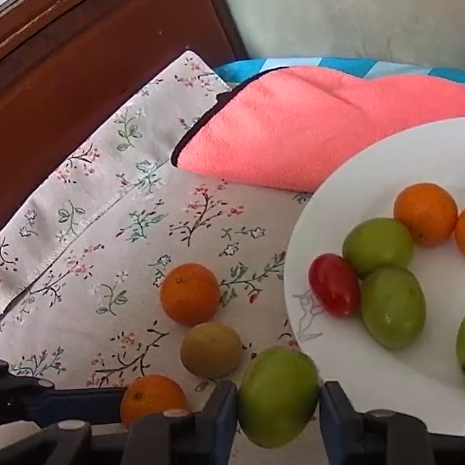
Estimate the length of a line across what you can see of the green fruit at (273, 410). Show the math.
Physical span ≈ 3.1 cm
Endpoints: (261, 447), (293, 349)
Span in pixels = √((293 − 261)² + (447 − 349)²) = 103 px
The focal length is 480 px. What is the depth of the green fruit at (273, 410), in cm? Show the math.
Distance from the camera = focal length × physical span ÷ span in pixels = 480 × 3.1 ÷ 103 = 14.4 cm
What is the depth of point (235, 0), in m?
0.45
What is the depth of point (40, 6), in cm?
30.0
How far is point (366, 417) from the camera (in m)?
0.10
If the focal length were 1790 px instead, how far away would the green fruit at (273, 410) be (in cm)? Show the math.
Distance from the camera = focal length × physical span ÷ span in pixels = 1790 × 3.1 ÷ 103 = 53.9 cm
